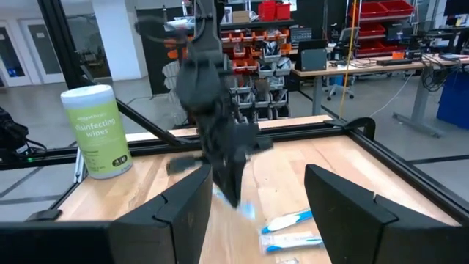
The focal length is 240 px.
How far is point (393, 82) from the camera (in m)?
4.307
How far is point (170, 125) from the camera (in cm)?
302.5
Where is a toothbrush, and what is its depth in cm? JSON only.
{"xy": [286, 221], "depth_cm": 40.3}
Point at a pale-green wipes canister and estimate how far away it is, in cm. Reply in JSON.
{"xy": [90, 105], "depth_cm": 50.5}
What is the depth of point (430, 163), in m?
1.947
